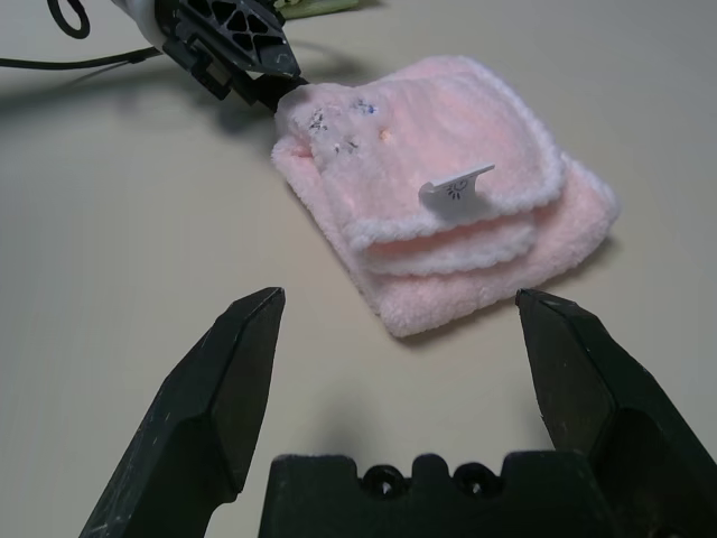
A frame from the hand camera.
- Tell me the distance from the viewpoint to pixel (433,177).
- approximately 7.9 in
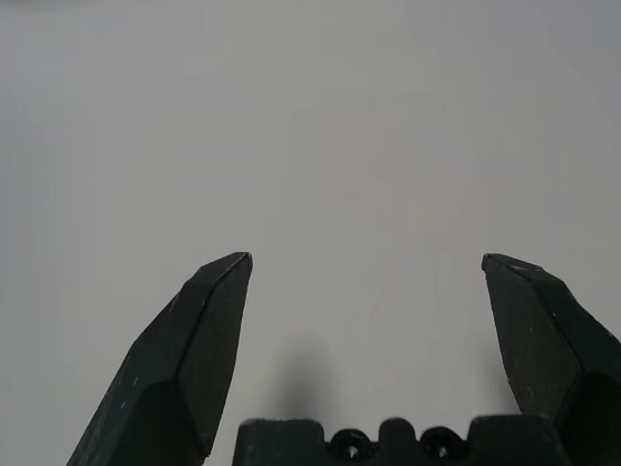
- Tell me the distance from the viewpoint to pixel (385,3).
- approximately 14.5 in
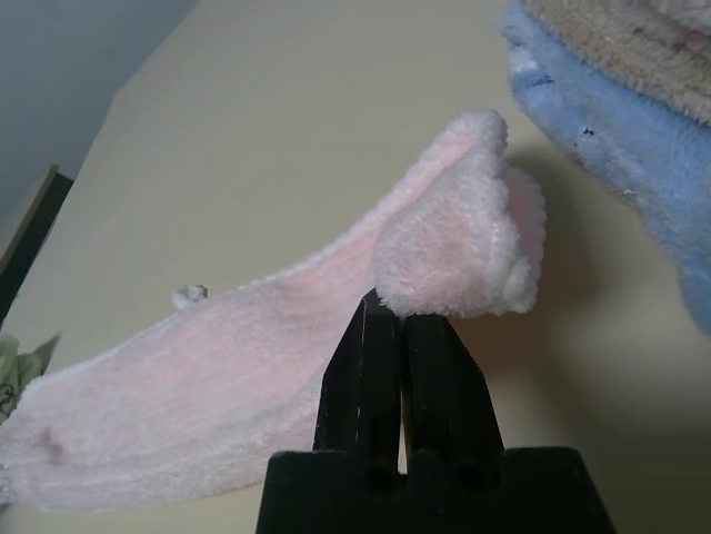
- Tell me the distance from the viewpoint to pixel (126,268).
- approximately 17.9 in
